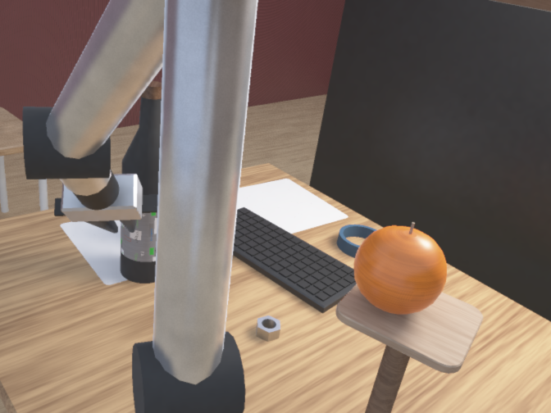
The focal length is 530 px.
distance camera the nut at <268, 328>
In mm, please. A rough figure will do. I'd say 758 millimeters.
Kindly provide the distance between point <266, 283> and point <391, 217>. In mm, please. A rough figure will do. Roughly 546 millimeters in a straight line.
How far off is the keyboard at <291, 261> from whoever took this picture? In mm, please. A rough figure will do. 893 millimeters or so.
